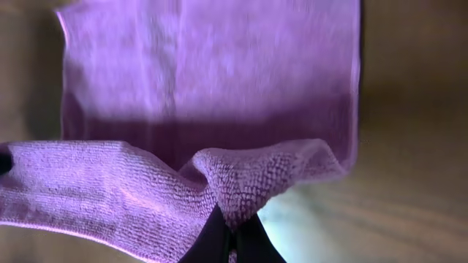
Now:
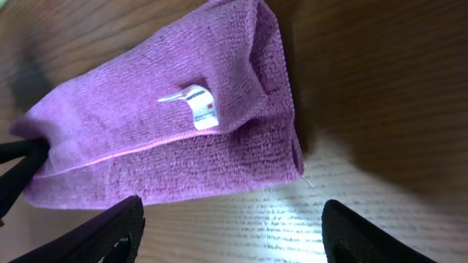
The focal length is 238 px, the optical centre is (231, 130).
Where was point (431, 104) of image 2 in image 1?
out of view
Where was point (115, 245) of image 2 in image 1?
on the gripper
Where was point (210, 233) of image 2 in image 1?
hidden
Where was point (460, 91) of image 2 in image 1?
out of view
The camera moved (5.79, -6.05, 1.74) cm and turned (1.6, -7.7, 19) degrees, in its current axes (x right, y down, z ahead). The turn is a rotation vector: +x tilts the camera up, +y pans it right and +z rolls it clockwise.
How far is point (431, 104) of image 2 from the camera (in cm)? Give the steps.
Same point in image 1: out of view, so can't triangulate
Estimated depth: about 10.0 cm
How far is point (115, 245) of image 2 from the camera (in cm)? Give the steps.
Same point in image 1: it moves with the camera, so can't triangulate
Estimated depth: about 7.5 cm
